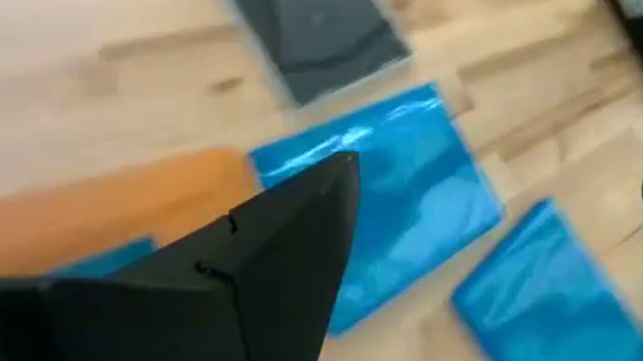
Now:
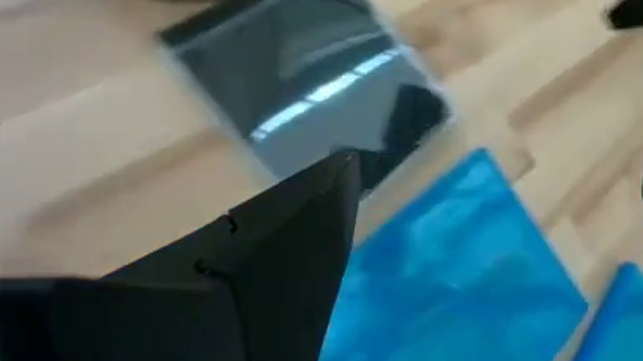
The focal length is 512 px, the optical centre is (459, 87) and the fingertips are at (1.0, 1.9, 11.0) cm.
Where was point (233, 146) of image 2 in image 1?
[247, 38]
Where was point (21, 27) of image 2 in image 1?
out of view
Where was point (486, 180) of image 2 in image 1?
[430, 108]
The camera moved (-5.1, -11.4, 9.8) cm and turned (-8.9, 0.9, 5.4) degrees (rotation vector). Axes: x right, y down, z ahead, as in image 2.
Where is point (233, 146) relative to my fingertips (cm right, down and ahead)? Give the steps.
Same point in image 1: (247, 38)
Lens distortion: small
Without the rotation = (247, 38) rotated by (8.9, -0.9, -5.4) degrees = (225, -23)
Disparity in y = -23 - 146 = -169 px
Pixels from centre = -23 - 87 = -110 px
Depth = (focal length · move down - pixels from centre · move ahead) / disparity = (512 · (-11.4) - (-110) · 9.8) / (-169) = (-5836.8 - (-1078)) / (-169) = -4758.8 / (-169) = 28.2 cm
Right of the camera = (x - centre x) · depth / focal length = (233 - 459) · 28.2 / 512 = -12.4 cm
Down from the camera = (y - centre y) · depth / focal length = (146 - 87) · 28.2 / 512 = 3.2 cm
From the fingertips = (right, down, depth) - fingertips = (-12.4, 3.2, 28.2) - (1.0, 1.9, 11.0) = (-13.4, 1.3, 17.2) cm
Is that point where the fingertips would close? no
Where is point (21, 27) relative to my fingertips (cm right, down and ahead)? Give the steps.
Same point in image 1: out of view, so can't triangulate
Estimated depth ≈ 24.8 cm
Right of the camera ≈ -21.6 cm
Down from the camera ≈ -2.9 cm
From the fingertips = (right, down, depth) - fingertips = (-21.6, -2.9, 24.8) - (1.0, 1.9, 11.0) = (-22.6, -4.8, 13.8) cm
Is that point where the fingertips would close? no
